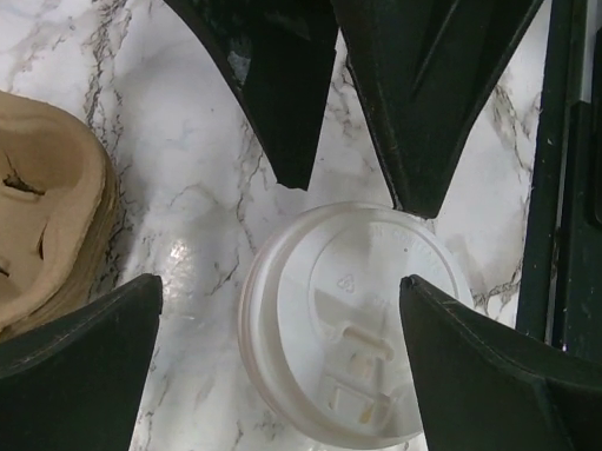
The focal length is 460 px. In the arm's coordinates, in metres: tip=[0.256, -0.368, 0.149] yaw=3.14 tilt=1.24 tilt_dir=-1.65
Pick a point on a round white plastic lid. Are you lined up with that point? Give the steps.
Round white plastic lid: pixel (321, 335)
Where the gripper would land if it went straight down: (276, 290)
Offset right in the image: about 0.015 m
Offset up in the image: about -0.014 m
Image right, in the arm's axes = (cos(yaw), sin(yaw)) = (cos(3.14), sin(3.14)) = (-1.000, 0.002)
Image up, in the arm's axes = (-sin(yaw), cos(yaw)) = (-0.002, -1.000)
Move = offset right * image right + offset up * image up = 0.015 * (-1.000, 0.002) + (-0.014) * (-0.002, -1.000) = (-0.015, 0.014) m
New position = tip + move = (0.256, -0.368) + (-0.015, 0.014) = (0.241, -0.354) m
Distance to move = sqrt((-0.015)^2 + 0.014^2) = 0.021 m
Lined up (within 0.02 m)? 0.021 >= 0.02, so no
